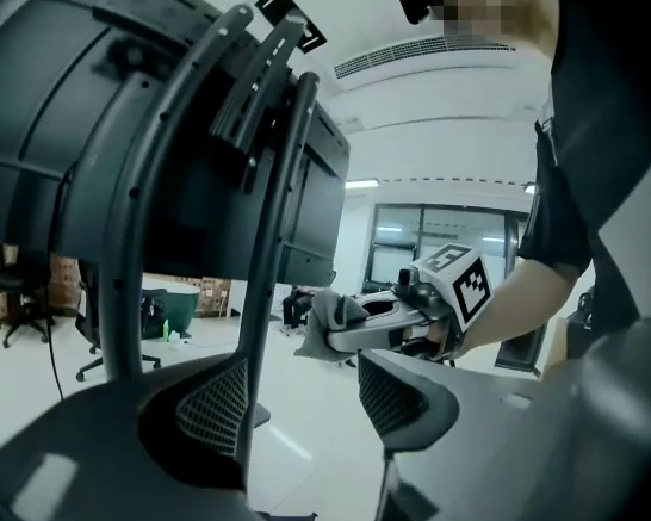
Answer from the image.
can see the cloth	yes
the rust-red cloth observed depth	rust-red cloth not found
